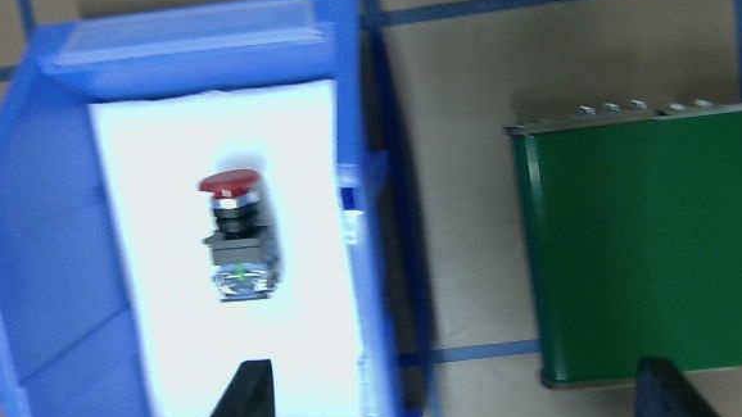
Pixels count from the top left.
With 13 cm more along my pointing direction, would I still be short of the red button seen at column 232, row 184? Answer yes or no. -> yes
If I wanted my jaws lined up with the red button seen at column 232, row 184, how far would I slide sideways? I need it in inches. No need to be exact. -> left: 5
